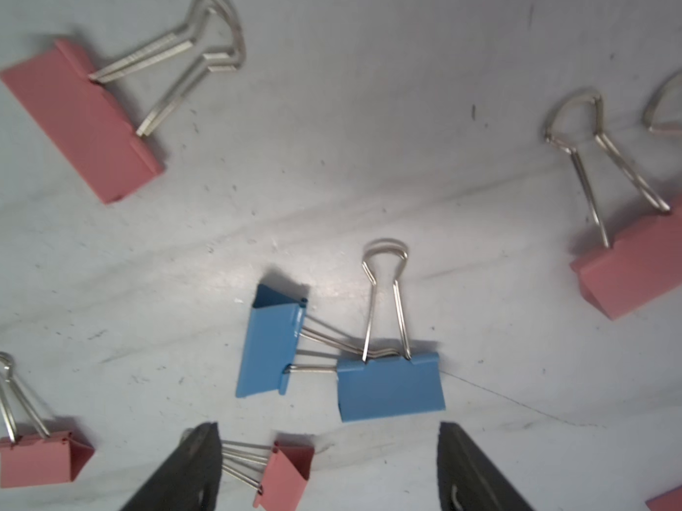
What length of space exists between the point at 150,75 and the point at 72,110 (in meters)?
0.03

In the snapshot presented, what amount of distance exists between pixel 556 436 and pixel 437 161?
161mm

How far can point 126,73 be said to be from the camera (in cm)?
12.1

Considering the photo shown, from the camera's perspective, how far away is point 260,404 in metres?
0.18

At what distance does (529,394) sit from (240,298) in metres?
0.15

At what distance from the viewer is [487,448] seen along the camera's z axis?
0.19 m

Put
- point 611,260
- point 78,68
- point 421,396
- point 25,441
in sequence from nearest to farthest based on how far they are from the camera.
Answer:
point 78,68, point 611,260, point 421,396, point 25,441

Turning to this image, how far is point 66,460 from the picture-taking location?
18.7 cm

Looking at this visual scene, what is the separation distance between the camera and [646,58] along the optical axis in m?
0.12

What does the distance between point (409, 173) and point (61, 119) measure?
0.432 feet

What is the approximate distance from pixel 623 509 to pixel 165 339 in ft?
0.93

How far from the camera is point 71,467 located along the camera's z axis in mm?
189

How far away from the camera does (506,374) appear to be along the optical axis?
0.17 meters

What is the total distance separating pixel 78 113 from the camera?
118 mm

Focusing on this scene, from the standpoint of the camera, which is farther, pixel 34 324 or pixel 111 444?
pixel 111 444

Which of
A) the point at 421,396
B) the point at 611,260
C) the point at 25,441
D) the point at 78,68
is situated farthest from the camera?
the point at 25,441

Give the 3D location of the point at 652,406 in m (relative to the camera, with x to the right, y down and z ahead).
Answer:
(0.160, 0.073, 0.175)

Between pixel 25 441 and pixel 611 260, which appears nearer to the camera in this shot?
pixel 611 260

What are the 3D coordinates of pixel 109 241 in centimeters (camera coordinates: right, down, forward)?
(-10.7, -0.6, 14.7)

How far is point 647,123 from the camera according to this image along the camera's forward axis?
12.4 centimetres

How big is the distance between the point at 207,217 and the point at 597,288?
0.16 m

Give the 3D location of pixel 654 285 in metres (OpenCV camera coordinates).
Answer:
(0.122, 0.011, 0.133)
